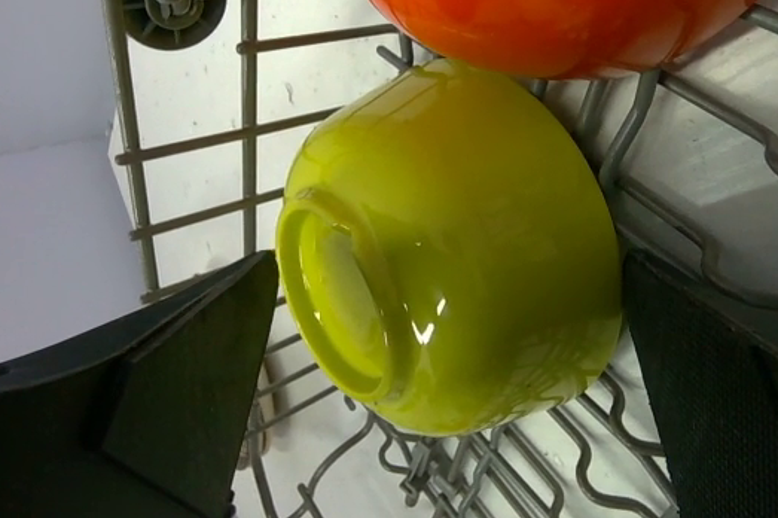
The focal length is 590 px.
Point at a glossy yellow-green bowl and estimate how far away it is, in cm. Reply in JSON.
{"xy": [447, 244], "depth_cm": 13.0}
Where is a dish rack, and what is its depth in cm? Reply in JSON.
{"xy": [509, 472], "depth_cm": 21.4}
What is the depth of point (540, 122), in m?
0.14
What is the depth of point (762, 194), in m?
0.12
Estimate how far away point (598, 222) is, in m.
0.14
